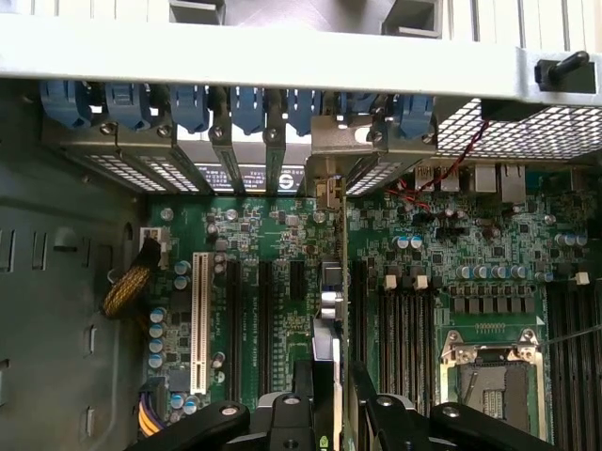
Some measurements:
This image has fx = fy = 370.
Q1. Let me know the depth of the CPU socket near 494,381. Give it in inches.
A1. 9.9 inches.

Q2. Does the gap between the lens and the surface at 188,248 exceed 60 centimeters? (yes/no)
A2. No.

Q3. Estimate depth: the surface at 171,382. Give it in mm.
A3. 229 millimeters.

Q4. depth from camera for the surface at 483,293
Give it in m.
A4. 0.257 meters.

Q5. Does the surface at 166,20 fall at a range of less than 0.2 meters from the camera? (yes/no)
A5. No.

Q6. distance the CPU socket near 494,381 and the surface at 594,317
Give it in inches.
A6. 3.5 inches.

